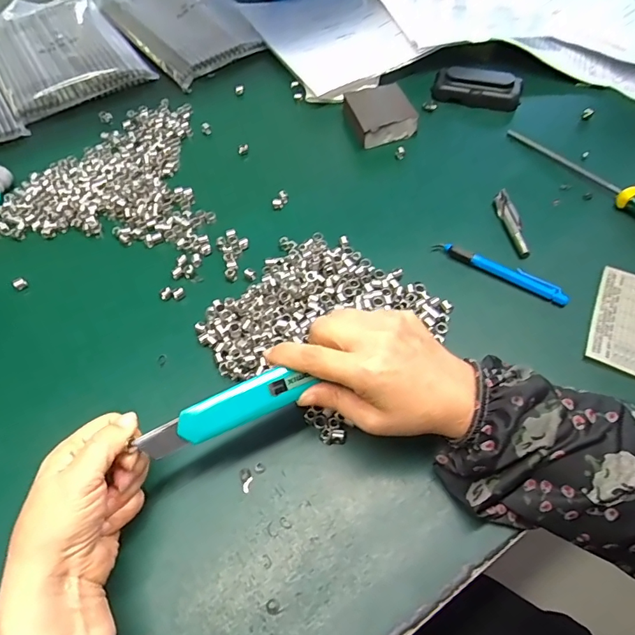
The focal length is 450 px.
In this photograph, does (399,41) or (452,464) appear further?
(399,41)

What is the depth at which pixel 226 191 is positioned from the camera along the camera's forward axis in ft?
1.64

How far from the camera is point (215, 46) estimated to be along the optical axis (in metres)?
0.64

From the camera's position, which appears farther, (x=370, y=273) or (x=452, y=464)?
(x=370, y=273)

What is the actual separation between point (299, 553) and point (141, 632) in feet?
0.35

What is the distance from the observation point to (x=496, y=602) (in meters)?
0.55

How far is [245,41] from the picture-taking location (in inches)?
25.39

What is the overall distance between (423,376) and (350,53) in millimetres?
498

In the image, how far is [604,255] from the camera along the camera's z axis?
492 mm

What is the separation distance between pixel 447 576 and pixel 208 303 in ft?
0.94

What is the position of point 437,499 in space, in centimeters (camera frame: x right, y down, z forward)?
(8.5, 12.9, 31.8)

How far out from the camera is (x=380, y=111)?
53.4cm

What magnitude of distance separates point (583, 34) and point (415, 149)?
1.471 ft

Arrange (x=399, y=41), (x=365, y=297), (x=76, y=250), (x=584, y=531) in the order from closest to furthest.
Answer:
(x=584, y=531) < (x=365, y=297) < (x=76, y=250) < (x=399, y=41)

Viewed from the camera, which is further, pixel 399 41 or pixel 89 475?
pixel 399 41

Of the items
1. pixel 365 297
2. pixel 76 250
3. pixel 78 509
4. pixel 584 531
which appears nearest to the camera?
pixel 78 509

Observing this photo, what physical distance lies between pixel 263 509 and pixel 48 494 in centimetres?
13.6

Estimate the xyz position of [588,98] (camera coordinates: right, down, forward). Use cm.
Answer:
(35.5, -28.7, 58.8)

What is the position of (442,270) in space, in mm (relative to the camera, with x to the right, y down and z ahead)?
(126, -48, 454)

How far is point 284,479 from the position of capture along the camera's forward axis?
32.8 centimetres

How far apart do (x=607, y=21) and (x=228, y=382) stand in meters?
0.76

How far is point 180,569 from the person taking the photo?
297 millimetres

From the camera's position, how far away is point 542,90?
60.0 centimetres
